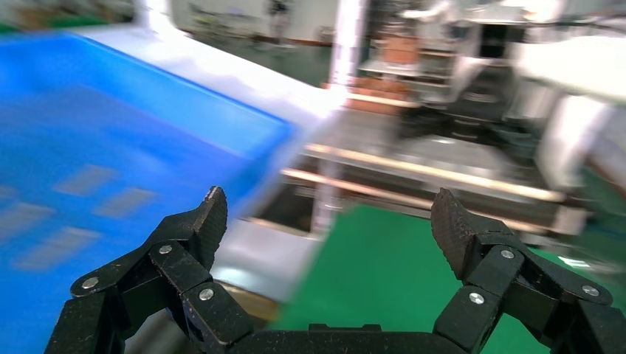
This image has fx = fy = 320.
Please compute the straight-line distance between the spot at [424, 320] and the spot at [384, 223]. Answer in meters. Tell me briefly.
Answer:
Roughly 0.261 meters.
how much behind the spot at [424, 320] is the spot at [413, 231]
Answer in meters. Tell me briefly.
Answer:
Roughly 0.201 meters farther from the camera.
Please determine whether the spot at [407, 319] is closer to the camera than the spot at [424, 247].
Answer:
yes
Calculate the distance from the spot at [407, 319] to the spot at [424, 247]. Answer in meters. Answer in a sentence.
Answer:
The distance is about 0.195 meters.
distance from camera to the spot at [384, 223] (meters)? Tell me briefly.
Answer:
Looks like 0.763 meters.
